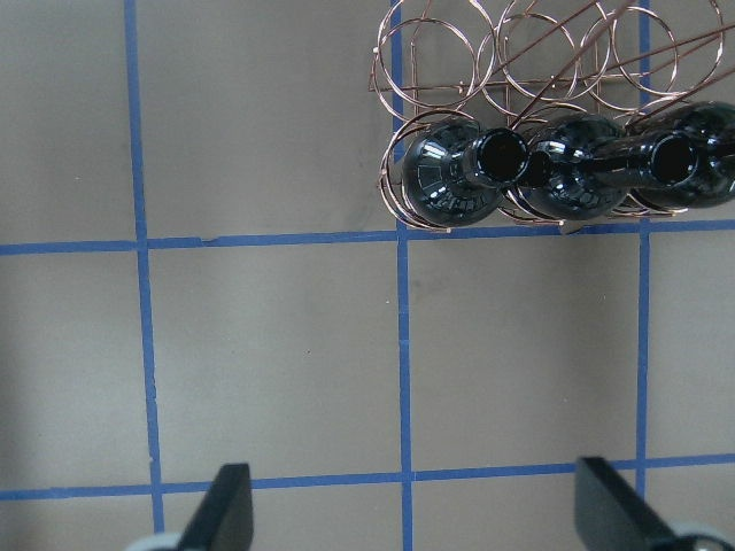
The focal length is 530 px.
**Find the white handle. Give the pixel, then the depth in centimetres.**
This image doesn't seem to have a white handle in it.

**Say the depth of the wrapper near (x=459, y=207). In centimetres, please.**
I can't find the wrapper in this picture.

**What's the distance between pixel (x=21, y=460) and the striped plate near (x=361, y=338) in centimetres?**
There isn't a striped plate in this view.

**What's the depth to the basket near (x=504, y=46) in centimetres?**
~50 cm

